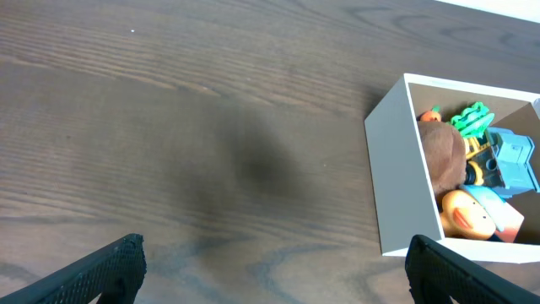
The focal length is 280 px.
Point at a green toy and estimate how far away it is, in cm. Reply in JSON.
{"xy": [471, 122], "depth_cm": 33.0}
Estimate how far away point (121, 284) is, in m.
0.083
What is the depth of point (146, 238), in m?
0.282
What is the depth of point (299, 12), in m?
0.486
